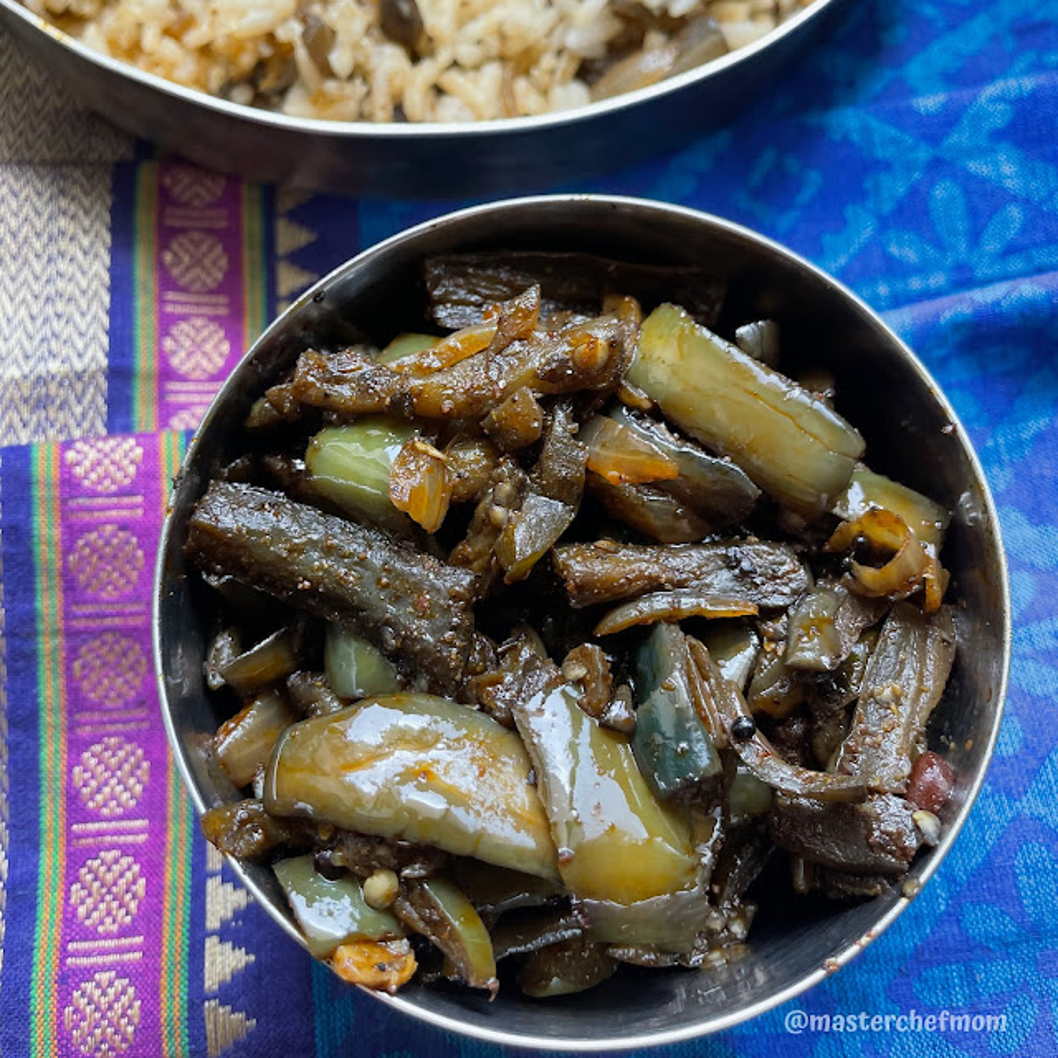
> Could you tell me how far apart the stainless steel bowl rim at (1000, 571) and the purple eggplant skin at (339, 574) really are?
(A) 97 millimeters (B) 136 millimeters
A
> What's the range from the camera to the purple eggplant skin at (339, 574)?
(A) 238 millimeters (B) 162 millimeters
A
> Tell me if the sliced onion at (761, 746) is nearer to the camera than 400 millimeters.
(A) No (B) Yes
B
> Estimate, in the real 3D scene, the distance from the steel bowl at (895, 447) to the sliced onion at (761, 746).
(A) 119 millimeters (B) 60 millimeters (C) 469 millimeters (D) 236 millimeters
B
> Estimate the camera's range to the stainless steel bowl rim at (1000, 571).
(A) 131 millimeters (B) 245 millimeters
B
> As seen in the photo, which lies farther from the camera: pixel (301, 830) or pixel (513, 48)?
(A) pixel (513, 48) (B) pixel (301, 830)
A
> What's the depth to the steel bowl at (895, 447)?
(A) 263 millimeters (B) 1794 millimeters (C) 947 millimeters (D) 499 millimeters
A
